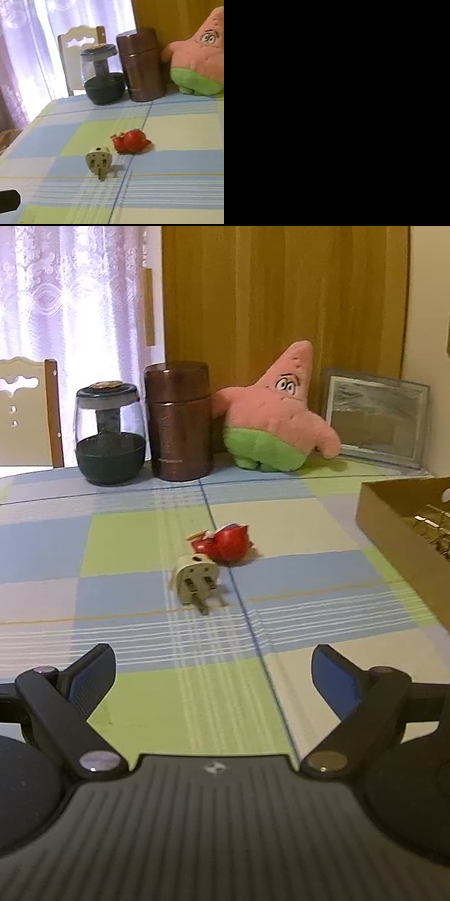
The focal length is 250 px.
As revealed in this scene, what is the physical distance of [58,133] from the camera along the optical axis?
2.208 feet

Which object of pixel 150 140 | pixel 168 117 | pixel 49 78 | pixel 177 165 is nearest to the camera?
pixel 177 165

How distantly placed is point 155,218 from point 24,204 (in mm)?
257

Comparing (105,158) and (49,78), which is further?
(49,78)

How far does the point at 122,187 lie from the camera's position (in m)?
0.414

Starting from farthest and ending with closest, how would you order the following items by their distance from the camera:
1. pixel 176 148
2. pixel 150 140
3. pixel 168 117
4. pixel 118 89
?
1. pixel 118 89
2. pixel 168 117
3. pixel 150 140
4. pixel 176 148

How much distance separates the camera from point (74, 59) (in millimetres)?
1544

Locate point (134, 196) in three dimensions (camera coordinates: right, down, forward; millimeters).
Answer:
(33, 132, 387)

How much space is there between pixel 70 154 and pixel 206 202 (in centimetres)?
32.2

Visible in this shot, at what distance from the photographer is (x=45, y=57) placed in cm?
177.9

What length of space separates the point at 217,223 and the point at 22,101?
1.958 metres

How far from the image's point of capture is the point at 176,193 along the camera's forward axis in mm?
365

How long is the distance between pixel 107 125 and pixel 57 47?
1241 millimetres

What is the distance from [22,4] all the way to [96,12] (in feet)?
1.876

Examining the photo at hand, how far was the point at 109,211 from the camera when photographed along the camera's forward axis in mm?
374

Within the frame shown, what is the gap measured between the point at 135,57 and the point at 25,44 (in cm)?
138.3

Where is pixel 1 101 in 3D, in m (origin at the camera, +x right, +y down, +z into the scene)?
(-0.968, -0.137, 2.108)

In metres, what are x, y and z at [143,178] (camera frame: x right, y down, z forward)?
(0.052, 0.112, 0.420)

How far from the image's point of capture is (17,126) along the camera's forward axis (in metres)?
2.168

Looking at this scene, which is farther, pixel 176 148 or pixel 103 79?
pixel 103 79

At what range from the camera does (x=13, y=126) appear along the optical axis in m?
2.185

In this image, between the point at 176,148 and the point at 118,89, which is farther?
the point at 118,89

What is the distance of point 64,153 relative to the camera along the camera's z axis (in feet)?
1.875
